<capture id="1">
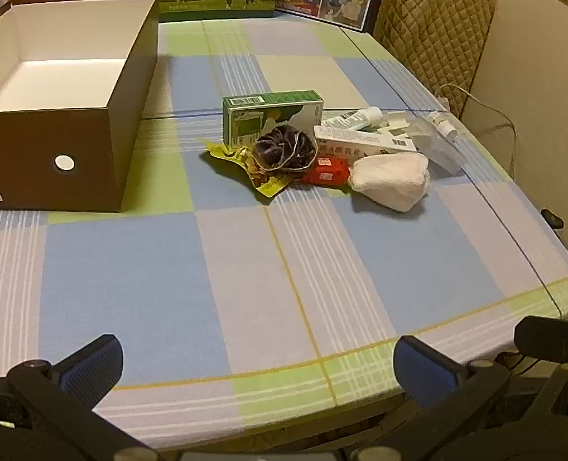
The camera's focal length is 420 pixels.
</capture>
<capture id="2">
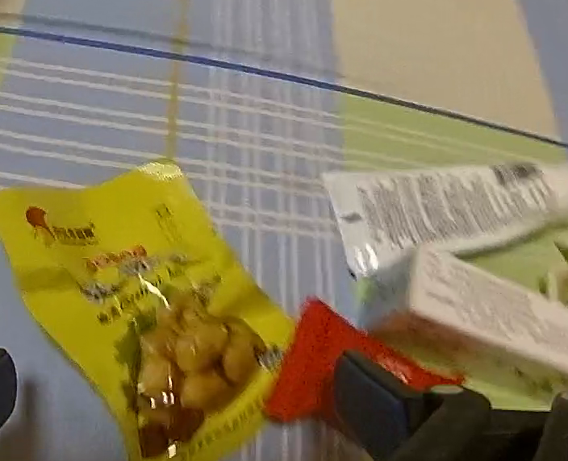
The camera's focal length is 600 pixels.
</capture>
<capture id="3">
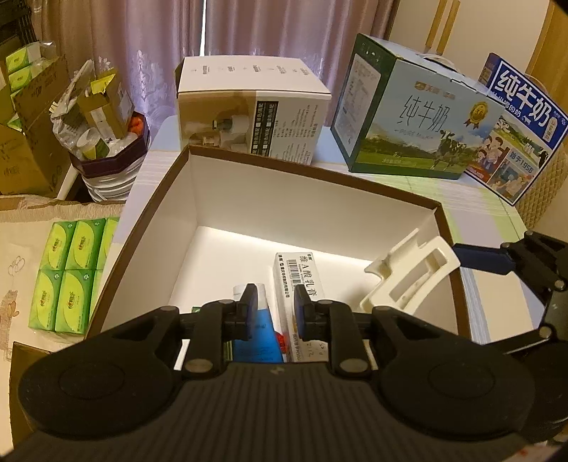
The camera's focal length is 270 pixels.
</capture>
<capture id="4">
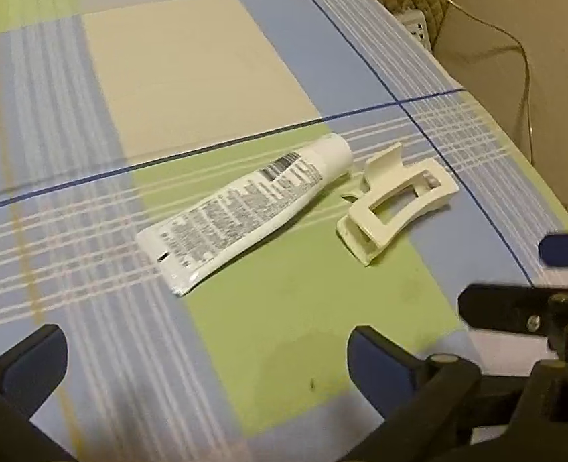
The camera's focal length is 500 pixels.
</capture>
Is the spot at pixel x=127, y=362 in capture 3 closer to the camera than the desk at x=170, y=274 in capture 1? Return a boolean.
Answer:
True
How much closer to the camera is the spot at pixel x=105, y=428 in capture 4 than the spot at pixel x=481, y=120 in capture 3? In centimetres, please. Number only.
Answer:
11.2
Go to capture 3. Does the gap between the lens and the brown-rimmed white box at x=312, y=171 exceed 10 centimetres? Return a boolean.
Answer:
True
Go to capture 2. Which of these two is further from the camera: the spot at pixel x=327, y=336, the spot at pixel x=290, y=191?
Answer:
spot at pixel x=290, y=191
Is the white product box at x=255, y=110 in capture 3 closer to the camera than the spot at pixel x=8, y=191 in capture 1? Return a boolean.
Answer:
True
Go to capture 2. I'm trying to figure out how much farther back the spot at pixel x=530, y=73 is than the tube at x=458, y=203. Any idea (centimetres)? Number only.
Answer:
7.7
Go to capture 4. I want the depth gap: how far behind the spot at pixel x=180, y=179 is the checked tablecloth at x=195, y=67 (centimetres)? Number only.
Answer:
5.5
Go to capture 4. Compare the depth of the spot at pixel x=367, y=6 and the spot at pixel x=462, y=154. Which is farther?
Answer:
spot at pixel x=367, y=6
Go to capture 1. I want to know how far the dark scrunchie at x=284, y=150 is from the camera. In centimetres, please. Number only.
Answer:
40.4
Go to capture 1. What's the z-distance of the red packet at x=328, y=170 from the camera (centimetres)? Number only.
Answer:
42.5
